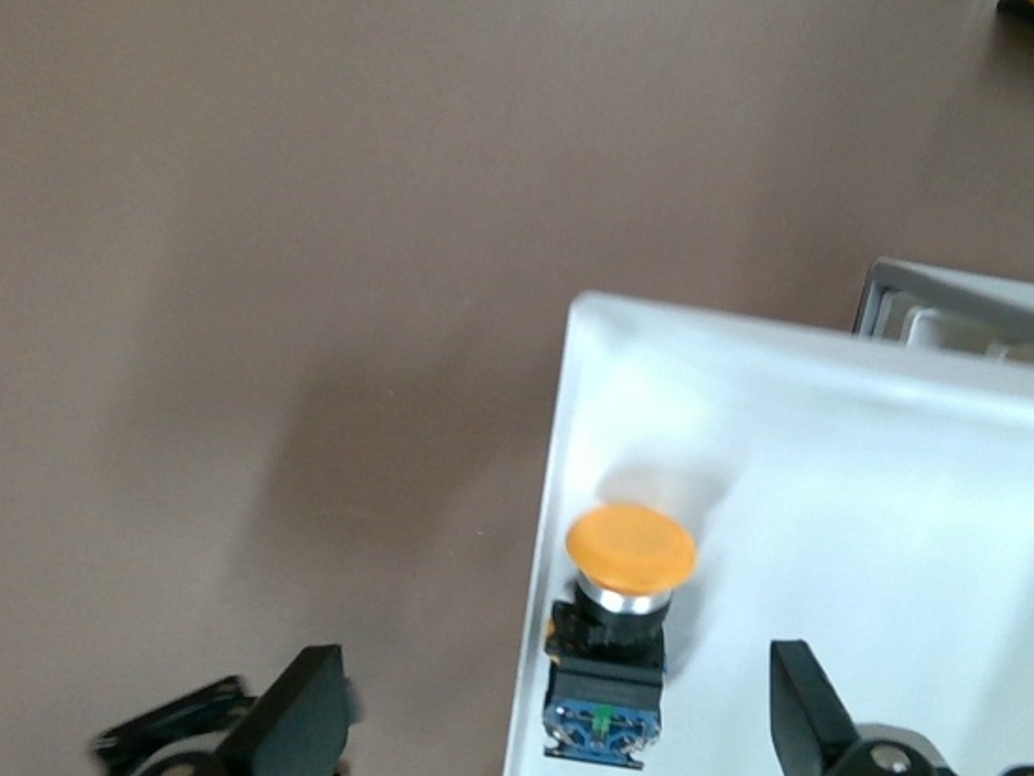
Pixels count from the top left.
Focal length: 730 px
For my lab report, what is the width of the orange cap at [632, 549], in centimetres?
3.6 cm.
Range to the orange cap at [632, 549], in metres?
0.205 m.
